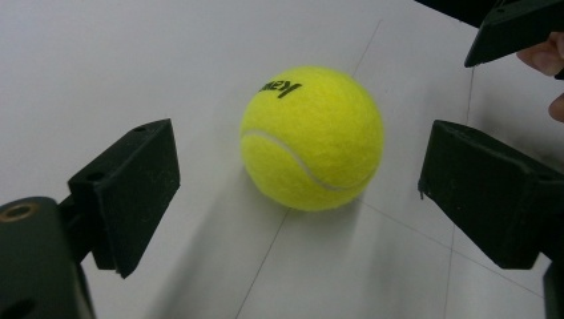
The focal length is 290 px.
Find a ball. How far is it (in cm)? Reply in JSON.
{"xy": [311, 138], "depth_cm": 10.6}
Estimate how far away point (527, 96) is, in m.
0.257
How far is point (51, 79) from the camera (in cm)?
16.3
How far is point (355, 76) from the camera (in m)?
0.221
